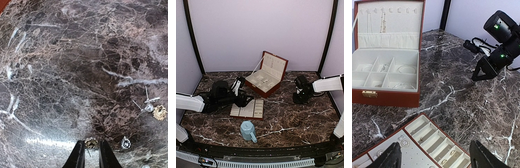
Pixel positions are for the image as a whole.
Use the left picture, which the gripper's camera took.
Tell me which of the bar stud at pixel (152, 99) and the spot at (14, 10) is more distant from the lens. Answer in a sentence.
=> Between the bar stud at pixel (152, 99) and the spot at (14, 10), the more distant from the lens is the spot at (14, 10).
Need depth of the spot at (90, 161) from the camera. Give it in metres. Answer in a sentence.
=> From where the picture was taken, the spot at (90, 161) is about 0.104 m away.
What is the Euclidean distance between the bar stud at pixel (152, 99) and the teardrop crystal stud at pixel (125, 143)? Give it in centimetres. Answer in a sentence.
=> The estimated distance from the teardrop crystal stud at pixel (125, 143) to the bar stud at pixel (152, 99) is 4.5 cm.
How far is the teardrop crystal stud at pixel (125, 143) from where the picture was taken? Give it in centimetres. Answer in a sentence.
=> The distance from the camera to the teardrop crystal stud at pixel (125, 143) is 9.4 cm.
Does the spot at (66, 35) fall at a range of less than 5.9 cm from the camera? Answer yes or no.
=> no
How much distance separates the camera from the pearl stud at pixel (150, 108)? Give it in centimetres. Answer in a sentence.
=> Measured from the camera, the pearl stud at pixel (150, 108) is 8.5 cm away.
